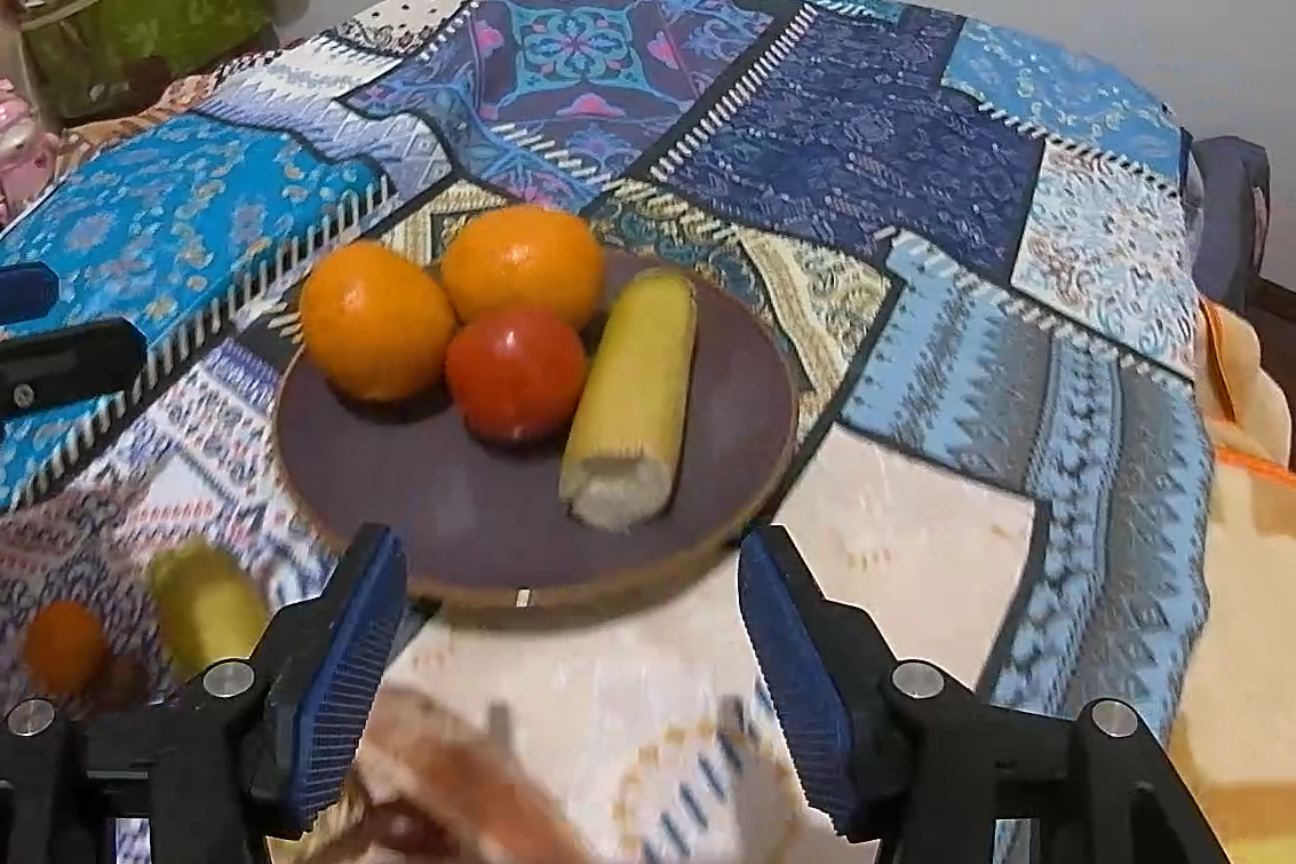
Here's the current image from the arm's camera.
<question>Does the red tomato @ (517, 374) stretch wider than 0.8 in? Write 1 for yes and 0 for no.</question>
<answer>1</answer>
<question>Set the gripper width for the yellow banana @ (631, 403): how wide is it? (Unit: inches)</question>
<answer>1.4 in</answer>
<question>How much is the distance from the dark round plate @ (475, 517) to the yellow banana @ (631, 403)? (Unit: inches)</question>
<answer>2.5 in</answer>
